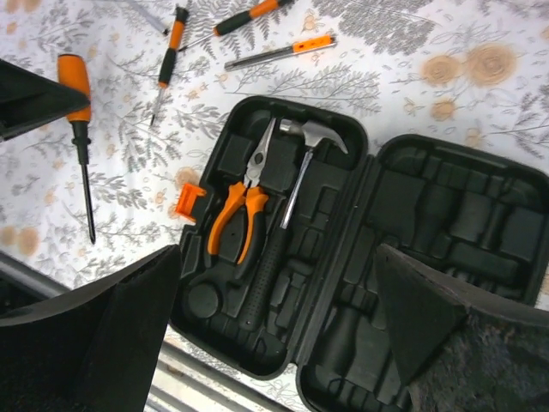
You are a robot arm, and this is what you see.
how far ahead along the gripper direction is the hammer at pixel <311, 130>
a) 38.3 centimetres
b) 17.8 centimetres
b
Could you estimate how far the long screwdriver at pixel <71, 72> is from the camera?
a) 32.1 centimetres
b) 15.0 centimetres
a
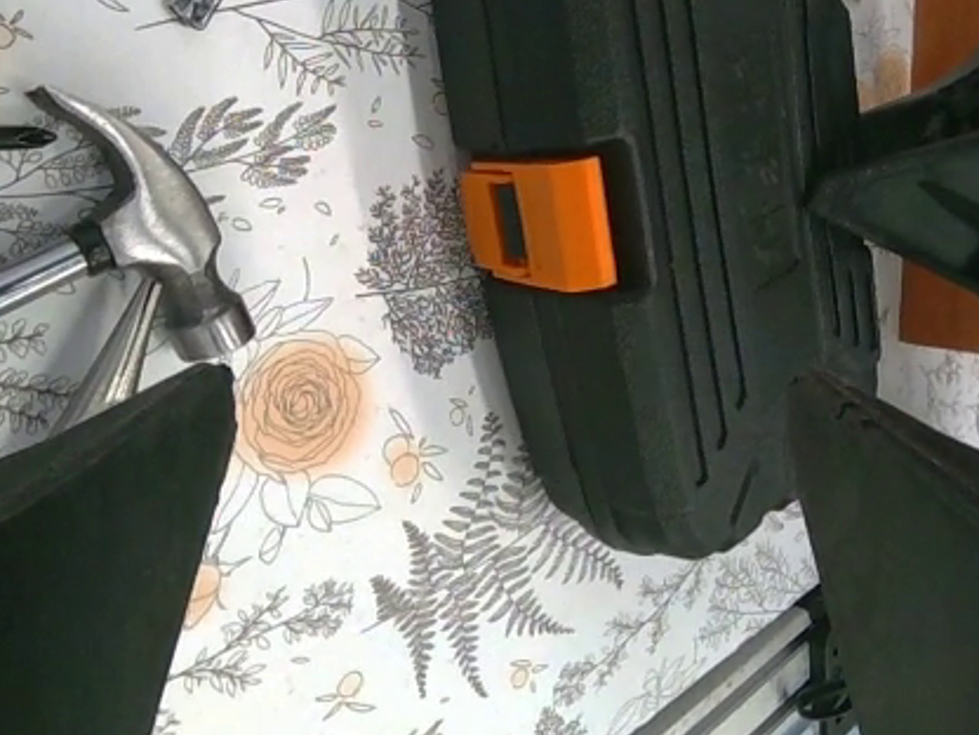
how far ahead along the gripper direction is the hammer at pixel <154, 229>
a) 6.0 centimetres
b) 3.8 centimetres
c) 1.6 centimetres
d) 2.4 centimetres
a
Could you estimate how far the orange latch at pixel <535, 213> is from the camera?
a) 56.7 centimetres
b) 38.0 centimetres
c) 25.5 centimetres
d) 84.6 centimetres
c
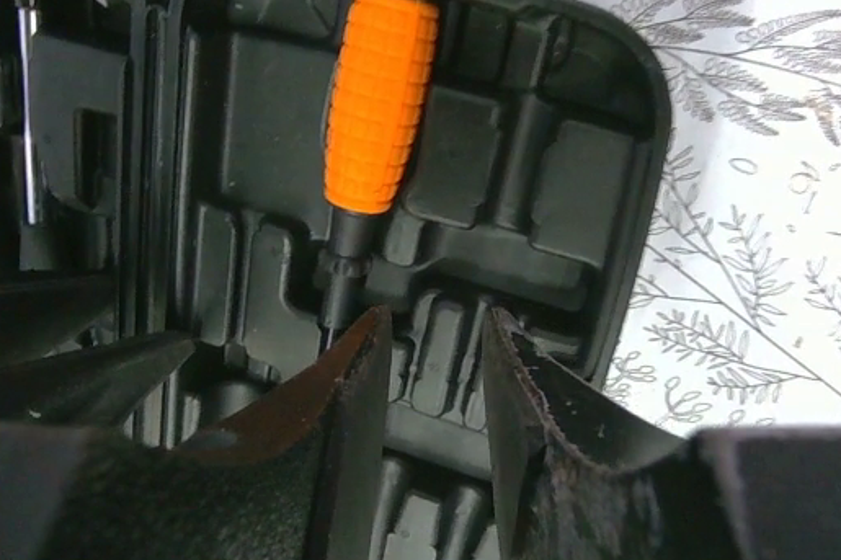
how far ahead along the gripper direction is the case at pixel <180, 105>
a) 13.5 centimetres
b) 7.6 centimetres
c) 4.2 centimetres
d) 2.4 centimetres
b
Could you estimate how far the screwdriver at pixel <391, 26> is from the camera?
a) 23.4 centimetres
b) 33.8 centimetres
c) 16.2 centimetres
c
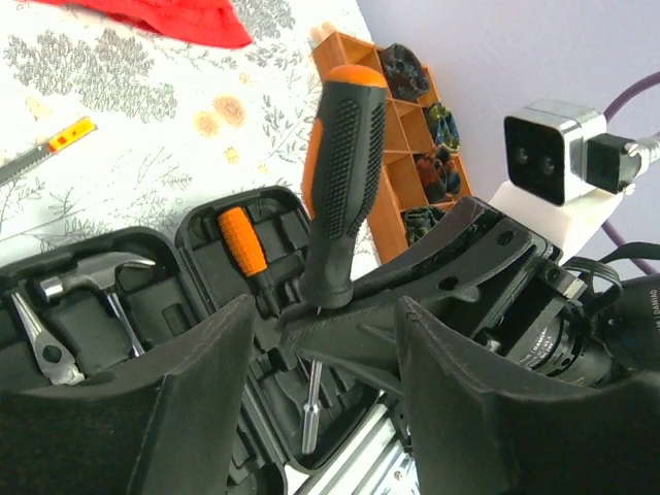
how far ahead along the gripper direction is the black-handled screwdriver at pixel <347, 141>
a) 4.0 centimetres
b) 2.2 centimetres
a
Could you estimate how far the orange-handled screwdriver at pixel <237, 229> is from the camera?
a) 36.0 centimetres
b) 18.2 centimetres
c) 71.0 centimetres
a
